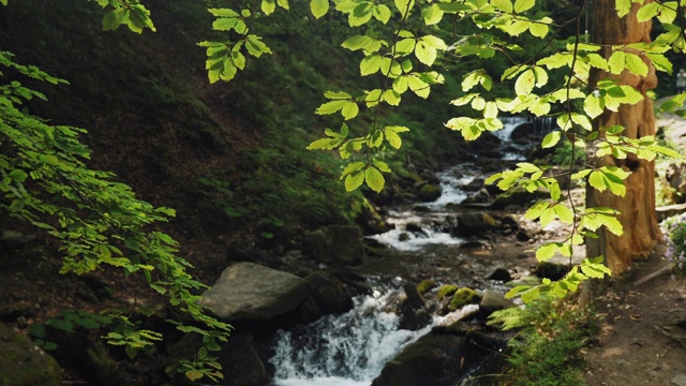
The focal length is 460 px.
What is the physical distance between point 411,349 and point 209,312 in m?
3.14

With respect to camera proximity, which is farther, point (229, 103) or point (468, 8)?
point (229, 103)

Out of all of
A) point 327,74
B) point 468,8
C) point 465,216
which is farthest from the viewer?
point 327,74

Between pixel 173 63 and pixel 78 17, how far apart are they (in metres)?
2.72

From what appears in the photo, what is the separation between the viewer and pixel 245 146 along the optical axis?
12.5m

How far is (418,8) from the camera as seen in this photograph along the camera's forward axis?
1789 centimetres

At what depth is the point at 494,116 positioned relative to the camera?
2.24 metres

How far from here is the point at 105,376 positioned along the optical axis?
230 inches

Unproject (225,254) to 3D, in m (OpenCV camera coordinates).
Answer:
(-2.40, 1.26, 9.30)

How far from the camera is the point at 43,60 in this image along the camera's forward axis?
32.0ft

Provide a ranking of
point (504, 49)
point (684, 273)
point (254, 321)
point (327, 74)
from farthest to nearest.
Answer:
point (327, 74) > point (254, 321) > point (684, 273) > point (504, 49)

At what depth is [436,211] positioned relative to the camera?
47.6 ft

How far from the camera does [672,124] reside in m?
11.6

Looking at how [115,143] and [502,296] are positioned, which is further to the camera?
[115,143]

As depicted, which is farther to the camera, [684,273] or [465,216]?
[465,216]

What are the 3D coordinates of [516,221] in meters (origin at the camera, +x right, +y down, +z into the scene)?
(4.82, 0.79, 12.69)

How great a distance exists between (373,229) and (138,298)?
21.5 ft

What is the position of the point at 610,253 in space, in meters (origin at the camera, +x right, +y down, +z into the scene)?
(3.69, 0.84, 6.29)

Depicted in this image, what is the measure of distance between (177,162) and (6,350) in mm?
6196

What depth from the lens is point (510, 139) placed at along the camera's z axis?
2538cm

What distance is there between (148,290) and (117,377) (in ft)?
6.53

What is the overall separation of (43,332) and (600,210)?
20.7 feet

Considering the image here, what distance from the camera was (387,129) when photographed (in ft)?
6.38
